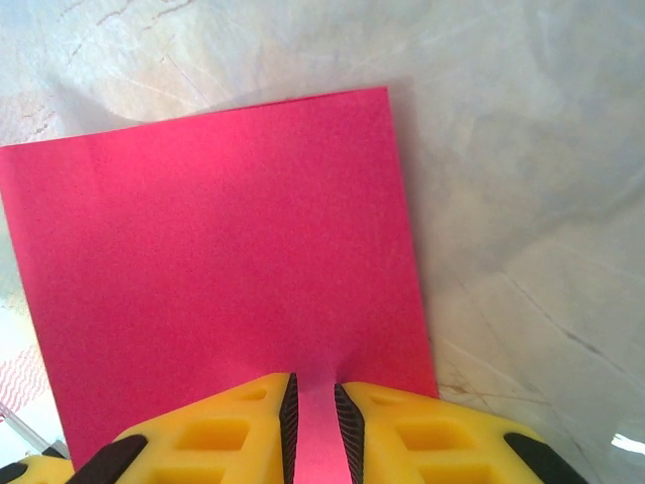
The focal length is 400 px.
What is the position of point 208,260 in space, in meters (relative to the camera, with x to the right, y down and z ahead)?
(-0.023, 0.004, 0.085)

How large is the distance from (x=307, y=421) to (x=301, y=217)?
50 millimetres

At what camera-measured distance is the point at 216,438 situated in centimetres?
7.1

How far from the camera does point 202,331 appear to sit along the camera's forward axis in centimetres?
9.3

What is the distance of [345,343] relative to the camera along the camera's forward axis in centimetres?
7.6

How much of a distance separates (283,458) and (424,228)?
0.171 feet

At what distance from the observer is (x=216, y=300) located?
88 mm

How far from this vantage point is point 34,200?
10.6 cm

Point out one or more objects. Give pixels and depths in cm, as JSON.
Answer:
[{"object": "sheet", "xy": [202, 252], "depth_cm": 8.5}]

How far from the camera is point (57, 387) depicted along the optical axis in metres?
0.129

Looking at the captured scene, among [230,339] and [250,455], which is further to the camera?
[230,339]

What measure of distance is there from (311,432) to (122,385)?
0.061 m

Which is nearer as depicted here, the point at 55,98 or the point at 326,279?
the point at 326,279

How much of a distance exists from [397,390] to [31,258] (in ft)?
0.358

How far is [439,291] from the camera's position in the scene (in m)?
0.064

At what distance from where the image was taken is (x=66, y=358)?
0.123 metres

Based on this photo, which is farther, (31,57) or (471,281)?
(31,57)

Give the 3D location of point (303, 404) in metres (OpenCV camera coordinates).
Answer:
(-0.003, 0.036, 0.088)
